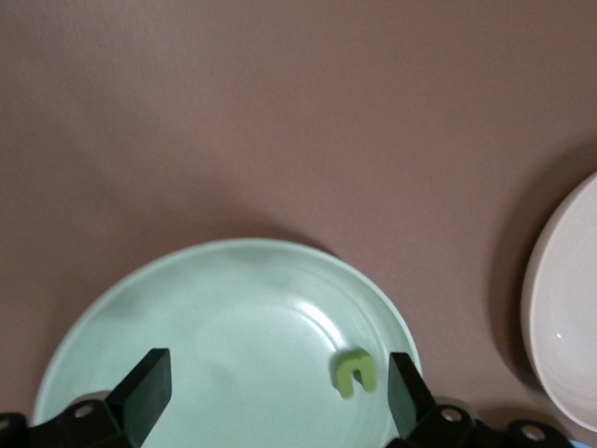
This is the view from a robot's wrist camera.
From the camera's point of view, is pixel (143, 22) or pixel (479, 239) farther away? Pixel (479, 239).
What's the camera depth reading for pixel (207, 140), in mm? 195 millimetres.
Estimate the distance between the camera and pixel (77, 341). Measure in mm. 169 millimetres.
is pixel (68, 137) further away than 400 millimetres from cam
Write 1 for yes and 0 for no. 0
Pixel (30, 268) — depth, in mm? 183 millimetres.
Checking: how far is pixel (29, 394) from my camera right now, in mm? 189 millimetres.
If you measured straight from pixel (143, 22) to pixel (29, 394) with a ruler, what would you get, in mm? 197 millimetres.
